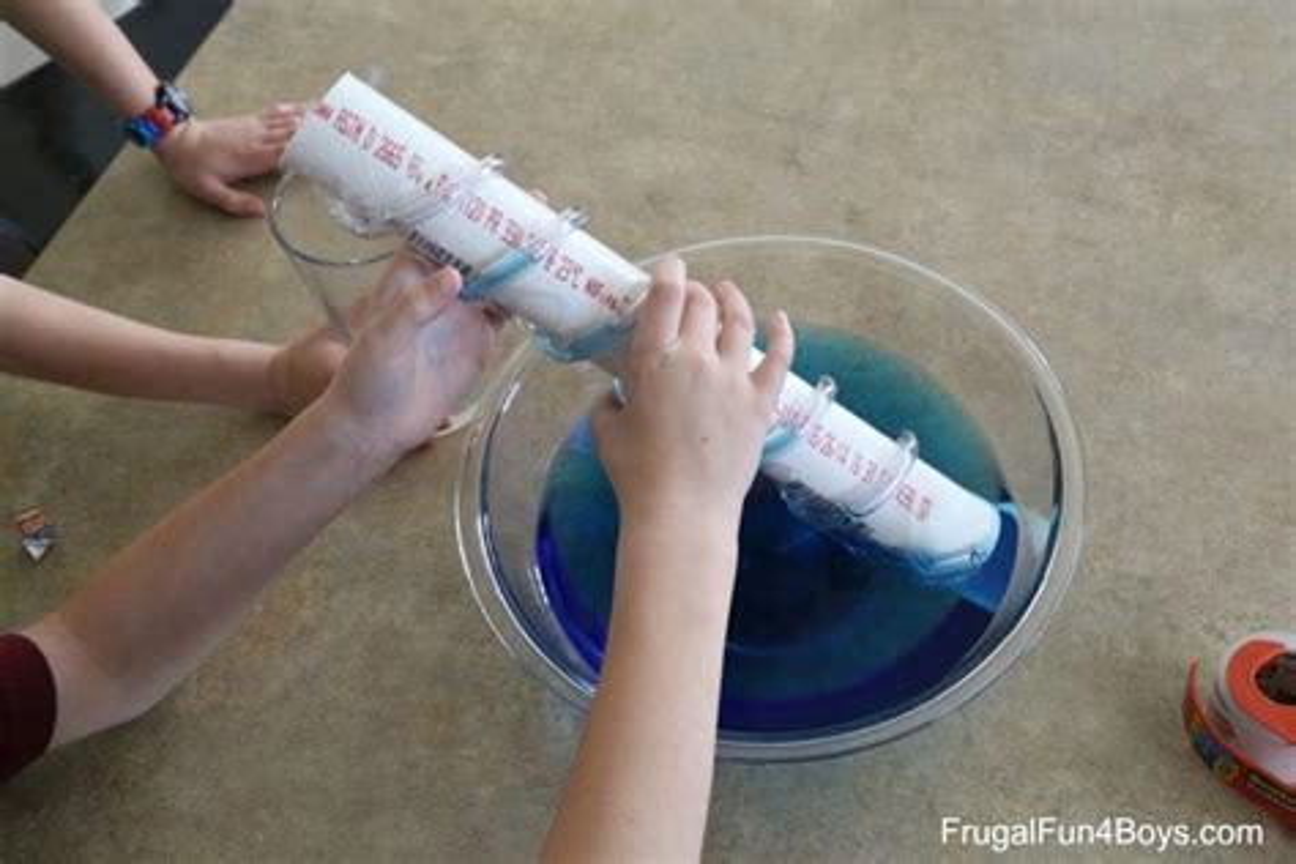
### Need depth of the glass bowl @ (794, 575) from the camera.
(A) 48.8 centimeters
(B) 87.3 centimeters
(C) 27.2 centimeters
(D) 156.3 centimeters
B

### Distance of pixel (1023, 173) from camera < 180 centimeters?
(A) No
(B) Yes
B

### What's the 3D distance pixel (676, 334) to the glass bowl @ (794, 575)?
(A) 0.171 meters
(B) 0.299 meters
A

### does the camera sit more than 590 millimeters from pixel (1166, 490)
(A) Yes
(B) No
A

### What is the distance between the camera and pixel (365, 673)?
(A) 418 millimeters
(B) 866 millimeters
B

